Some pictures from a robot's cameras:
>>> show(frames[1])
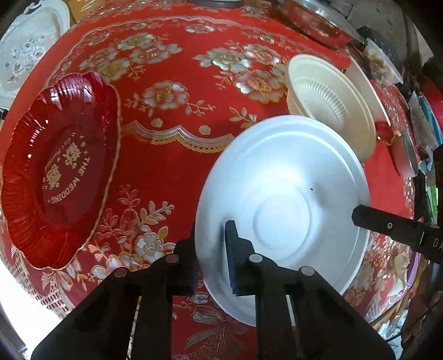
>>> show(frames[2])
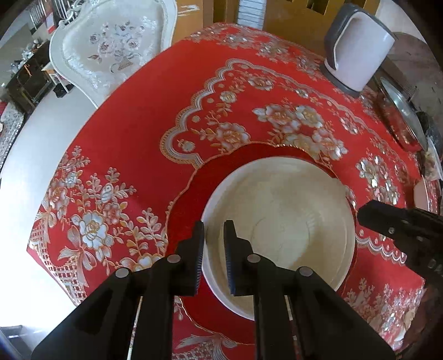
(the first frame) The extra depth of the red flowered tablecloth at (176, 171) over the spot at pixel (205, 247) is 6.3 centimeters.
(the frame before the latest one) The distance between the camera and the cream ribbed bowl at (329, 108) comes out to 18.5 centimeters.
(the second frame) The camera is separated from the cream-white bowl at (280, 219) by 13.8 centimeters.
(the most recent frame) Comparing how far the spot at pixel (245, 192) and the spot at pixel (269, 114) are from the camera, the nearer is the spot at pixel (245, 192).
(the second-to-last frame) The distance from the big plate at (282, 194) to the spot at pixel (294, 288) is 8.7 centimeters.
